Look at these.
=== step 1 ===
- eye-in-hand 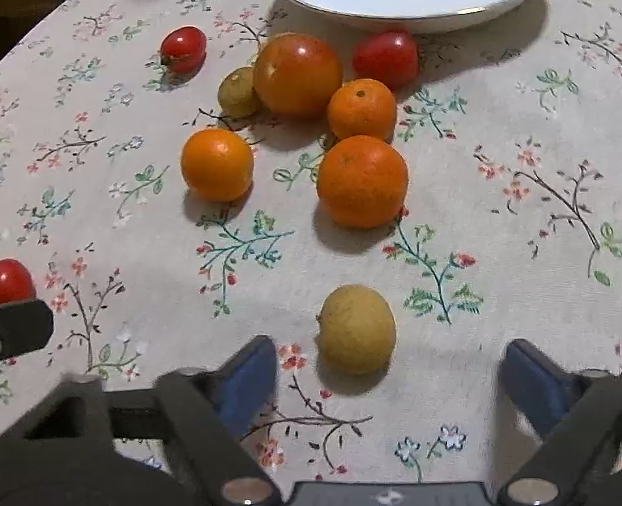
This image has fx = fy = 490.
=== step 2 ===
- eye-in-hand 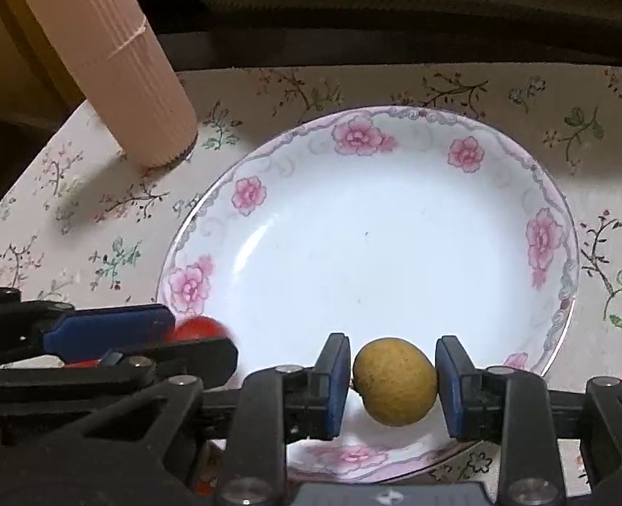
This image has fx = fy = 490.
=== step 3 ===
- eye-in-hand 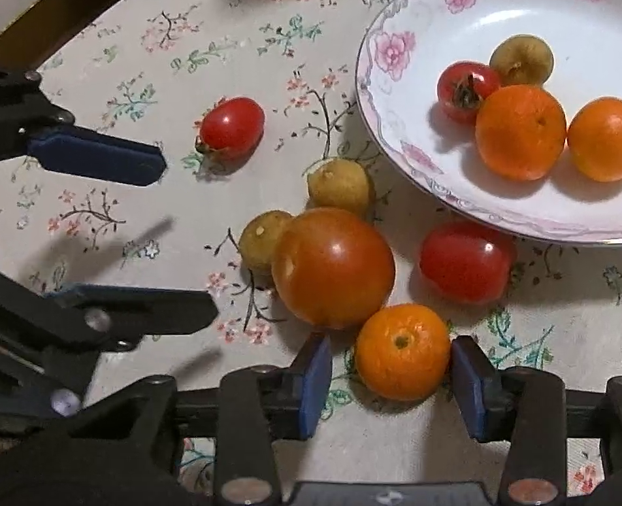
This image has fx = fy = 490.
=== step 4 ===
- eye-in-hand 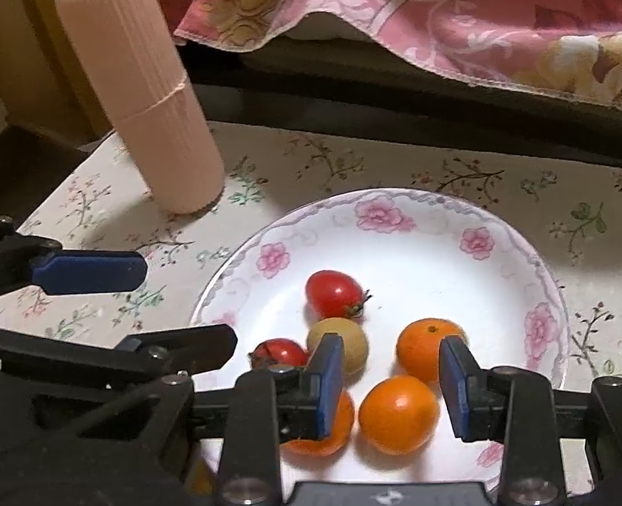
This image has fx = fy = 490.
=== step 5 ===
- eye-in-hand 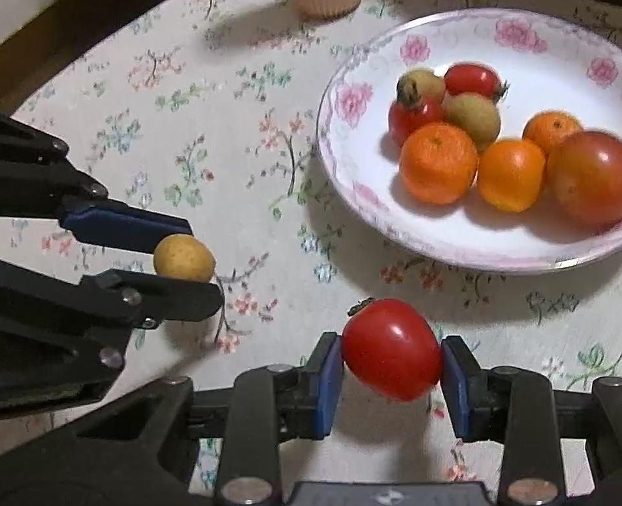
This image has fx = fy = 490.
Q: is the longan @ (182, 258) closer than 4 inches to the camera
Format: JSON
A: {"answer": false}
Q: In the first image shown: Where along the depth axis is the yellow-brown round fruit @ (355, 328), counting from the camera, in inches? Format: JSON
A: {"answer_in": 5.9}
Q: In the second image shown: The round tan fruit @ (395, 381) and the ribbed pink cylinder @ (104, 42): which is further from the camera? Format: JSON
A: {"answer": "ribbed pink cylinder"}
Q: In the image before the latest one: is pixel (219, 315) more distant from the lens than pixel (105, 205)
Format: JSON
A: {"answer": false}
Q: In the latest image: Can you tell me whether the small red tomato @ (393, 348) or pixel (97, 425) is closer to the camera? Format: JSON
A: {"answer": "pixel (97, 425)"}
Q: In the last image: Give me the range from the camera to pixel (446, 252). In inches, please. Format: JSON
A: {"answer_in": 7.1}
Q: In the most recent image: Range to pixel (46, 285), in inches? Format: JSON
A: {"answer_in": 4.7}
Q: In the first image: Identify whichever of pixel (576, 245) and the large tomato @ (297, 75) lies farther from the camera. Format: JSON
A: {"answer": "large tomato @ (297, 75)"}
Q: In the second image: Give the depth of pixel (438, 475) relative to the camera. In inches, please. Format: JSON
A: {"answer_in": 6.4}
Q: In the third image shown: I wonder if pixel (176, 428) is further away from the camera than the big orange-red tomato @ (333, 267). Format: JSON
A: {"answer": false}
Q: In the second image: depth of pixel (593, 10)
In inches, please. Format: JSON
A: {"answer_in": 7.7}
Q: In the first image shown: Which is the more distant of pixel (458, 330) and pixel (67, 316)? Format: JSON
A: {"answer": "pixel (67, 316)"}
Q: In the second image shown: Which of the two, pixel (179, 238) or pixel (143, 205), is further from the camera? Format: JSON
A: {"answer": "pixel (143, 205)"}
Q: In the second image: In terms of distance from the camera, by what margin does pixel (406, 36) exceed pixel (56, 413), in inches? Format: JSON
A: {"answer_in": 6.1}
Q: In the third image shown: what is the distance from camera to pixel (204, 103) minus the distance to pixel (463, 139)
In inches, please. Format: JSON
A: {"answer_in": 2.7}
